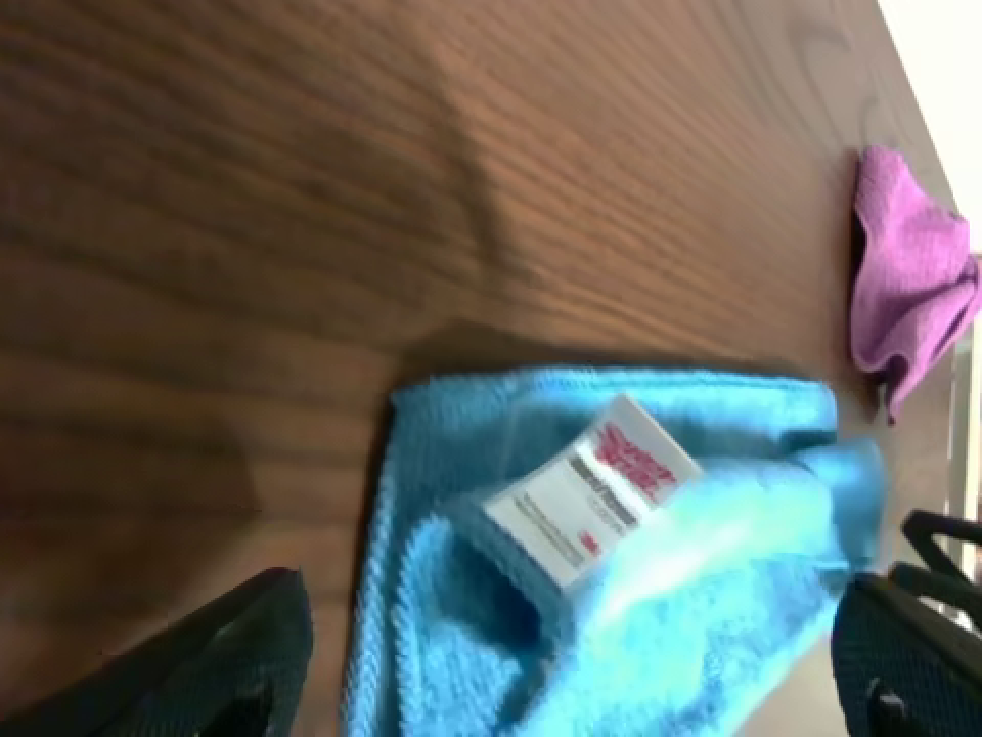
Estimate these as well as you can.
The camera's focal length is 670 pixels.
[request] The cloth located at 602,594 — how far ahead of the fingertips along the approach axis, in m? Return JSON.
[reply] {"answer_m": 0.017}
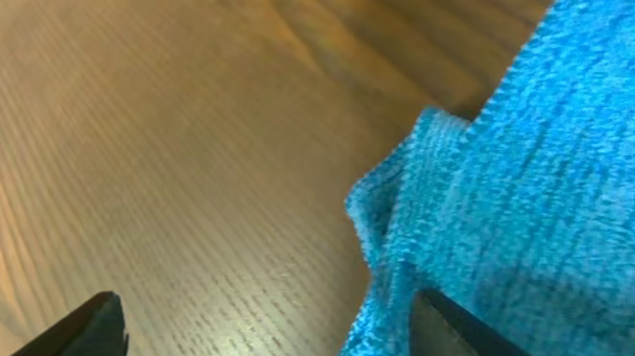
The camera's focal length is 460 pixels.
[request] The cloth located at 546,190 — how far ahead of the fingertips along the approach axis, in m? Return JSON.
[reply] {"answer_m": 0.021}
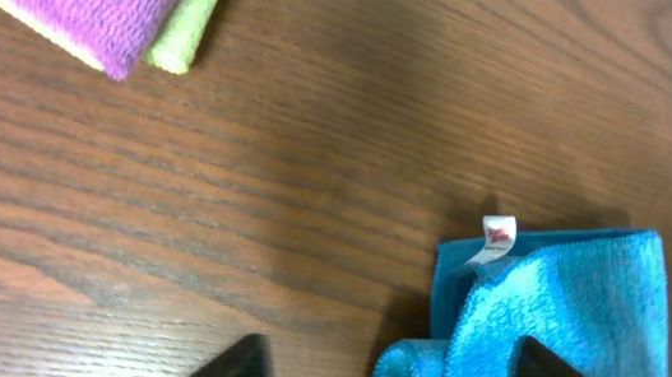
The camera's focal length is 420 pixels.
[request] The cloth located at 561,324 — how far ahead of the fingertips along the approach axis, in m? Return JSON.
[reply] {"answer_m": 0.091}
